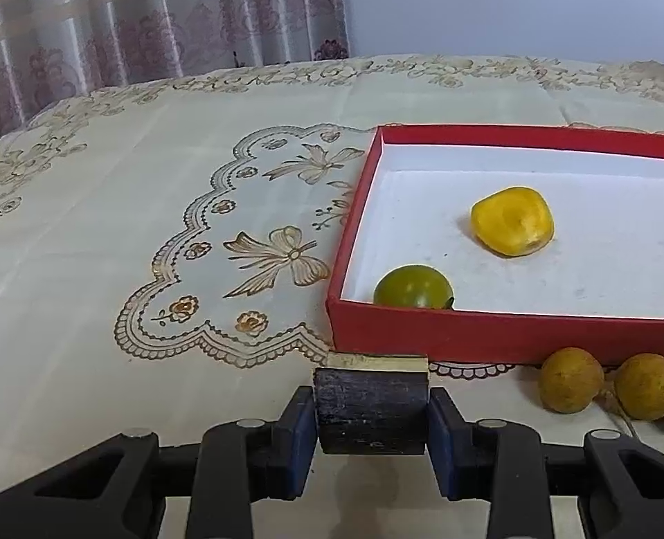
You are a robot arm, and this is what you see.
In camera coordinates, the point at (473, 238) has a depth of 29 centimetres.
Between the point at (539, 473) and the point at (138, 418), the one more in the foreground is the point at (539, 473).
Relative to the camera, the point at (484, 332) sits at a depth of 20 centimetres.
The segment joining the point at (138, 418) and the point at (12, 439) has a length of 7 centimetres.
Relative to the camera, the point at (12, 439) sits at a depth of 21 centimetres.
